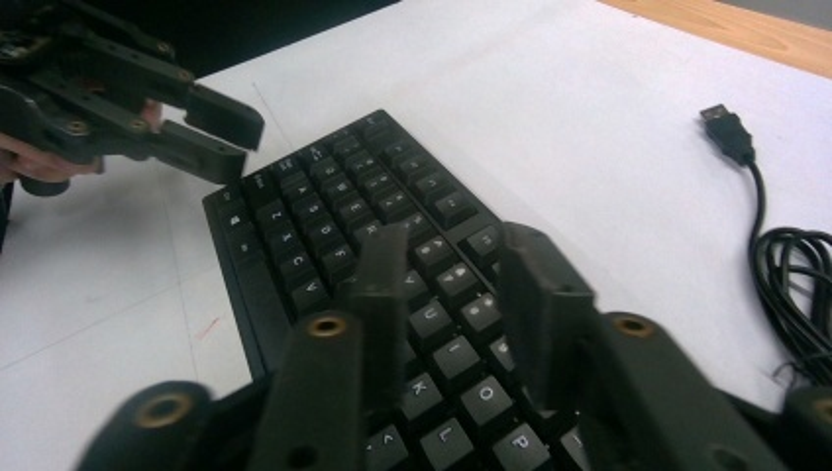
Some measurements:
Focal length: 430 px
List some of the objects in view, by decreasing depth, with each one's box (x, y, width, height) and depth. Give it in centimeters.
1. black keyboard: [204, 110, 371, 361], 21.7 cm
2. black USB cable: [701, 104, 131, 281], 17.9 cm

